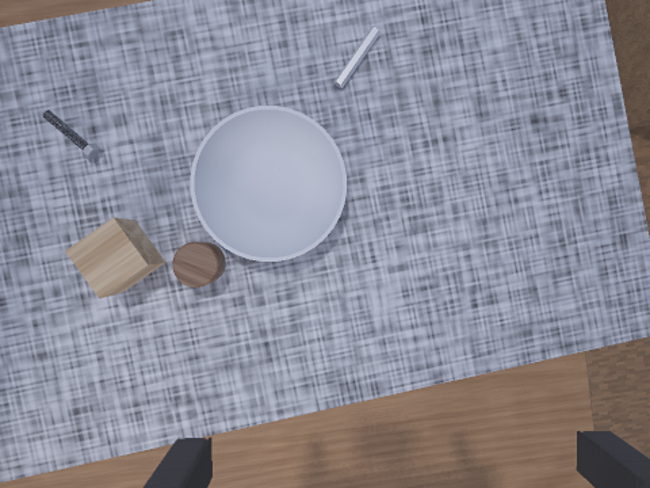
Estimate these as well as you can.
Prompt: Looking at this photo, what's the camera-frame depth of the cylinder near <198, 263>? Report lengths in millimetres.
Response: 348 millimeters

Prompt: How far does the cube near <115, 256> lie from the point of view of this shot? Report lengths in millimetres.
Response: 336 millimeters

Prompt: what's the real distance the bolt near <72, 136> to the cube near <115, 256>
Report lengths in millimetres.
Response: 113 millimeters

